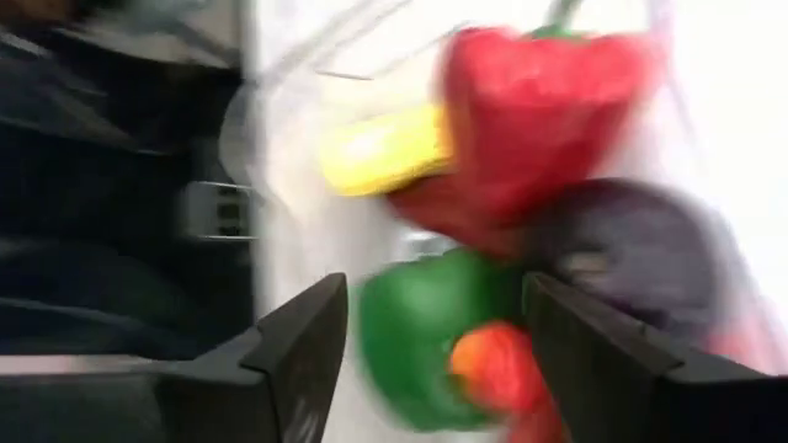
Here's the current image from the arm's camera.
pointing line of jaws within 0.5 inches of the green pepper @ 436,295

Nope

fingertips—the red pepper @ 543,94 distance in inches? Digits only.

2.7

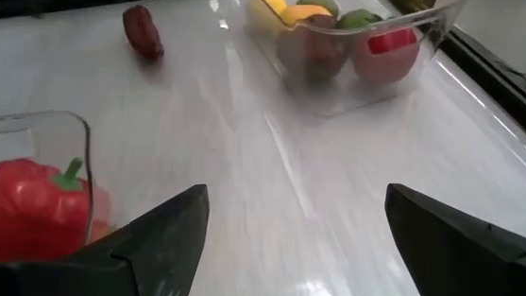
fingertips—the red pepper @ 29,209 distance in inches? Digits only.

6.2

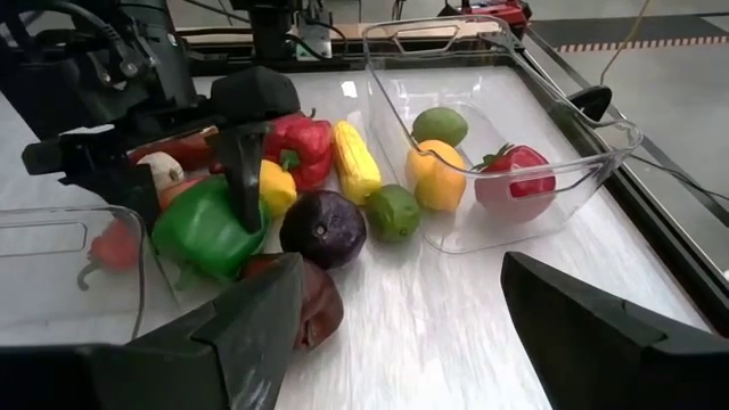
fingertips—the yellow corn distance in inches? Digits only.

9.6

